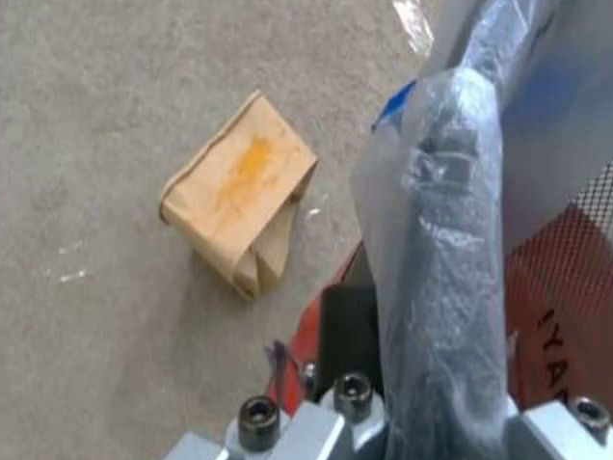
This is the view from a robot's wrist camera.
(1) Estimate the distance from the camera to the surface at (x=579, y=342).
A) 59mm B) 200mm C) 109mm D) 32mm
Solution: B) 200mm
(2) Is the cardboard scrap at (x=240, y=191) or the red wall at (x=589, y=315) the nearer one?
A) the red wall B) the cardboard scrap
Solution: A) the red wall
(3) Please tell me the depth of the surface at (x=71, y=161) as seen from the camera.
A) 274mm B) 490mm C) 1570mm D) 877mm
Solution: B) 490mm
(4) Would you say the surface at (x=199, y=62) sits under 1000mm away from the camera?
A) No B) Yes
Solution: B) Yes
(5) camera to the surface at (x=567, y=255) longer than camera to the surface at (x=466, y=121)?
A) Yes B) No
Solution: A) Yes
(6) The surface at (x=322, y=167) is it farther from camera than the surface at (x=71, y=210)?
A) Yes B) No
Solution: A) Yes
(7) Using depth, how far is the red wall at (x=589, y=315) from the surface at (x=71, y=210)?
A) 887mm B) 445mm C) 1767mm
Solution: B) 445mm
